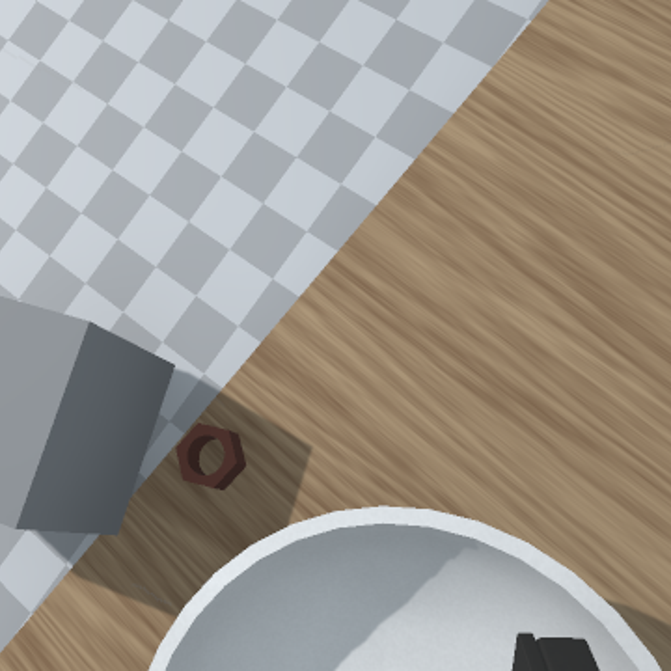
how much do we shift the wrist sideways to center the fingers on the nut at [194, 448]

Should be 1.0 centimeters left.

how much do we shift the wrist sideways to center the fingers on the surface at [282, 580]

Should be 1.0 centimeters right.

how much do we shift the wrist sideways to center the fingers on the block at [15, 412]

Should be 4.1 centimeters left.

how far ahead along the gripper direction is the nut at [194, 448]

The nut at [194, 448]: 6.4 centimeters.

